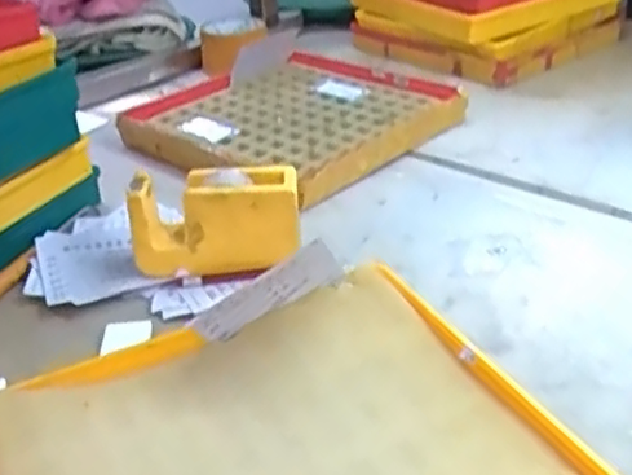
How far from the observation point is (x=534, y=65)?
1.049 m

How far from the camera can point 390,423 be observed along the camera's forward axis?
1.495 ft

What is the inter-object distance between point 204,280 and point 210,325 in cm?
14.3

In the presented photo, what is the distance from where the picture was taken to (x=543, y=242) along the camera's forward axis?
687 millimetres

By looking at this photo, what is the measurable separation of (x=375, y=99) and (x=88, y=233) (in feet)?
1.230

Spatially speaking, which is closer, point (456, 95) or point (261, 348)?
point (261, 348)

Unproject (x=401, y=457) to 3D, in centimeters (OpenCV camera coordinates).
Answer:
(4.5, 11.5, 43.7)

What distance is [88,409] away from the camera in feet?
1.557

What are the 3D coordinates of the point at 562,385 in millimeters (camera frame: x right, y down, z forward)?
(158, 94, 532)

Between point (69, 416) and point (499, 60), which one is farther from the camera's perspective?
point (499, 60)

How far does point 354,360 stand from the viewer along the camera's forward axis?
19.44 inches

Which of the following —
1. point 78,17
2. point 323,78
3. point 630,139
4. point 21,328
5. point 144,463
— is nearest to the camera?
point 144,463

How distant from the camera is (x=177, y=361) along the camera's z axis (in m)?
0.511

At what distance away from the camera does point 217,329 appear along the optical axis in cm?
51.8

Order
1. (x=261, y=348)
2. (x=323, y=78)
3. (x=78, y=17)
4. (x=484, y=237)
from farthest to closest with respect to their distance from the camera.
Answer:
(x=78, y=17), (x=323, y=78), (x=484, y=237), (x=261, y=348)

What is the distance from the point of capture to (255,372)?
19.38 inches

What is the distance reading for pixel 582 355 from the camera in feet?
1.825

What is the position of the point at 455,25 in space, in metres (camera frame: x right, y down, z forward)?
(0.170, -0.257, 1.009)

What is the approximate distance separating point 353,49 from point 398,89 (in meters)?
0.269

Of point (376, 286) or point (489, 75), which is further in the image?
point (489, 75)

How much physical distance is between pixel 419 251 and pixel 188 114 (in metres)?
0.371

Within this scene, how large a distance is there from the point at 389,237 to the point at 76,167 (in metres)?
0.286

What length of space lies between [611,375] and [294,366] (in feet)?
0.688
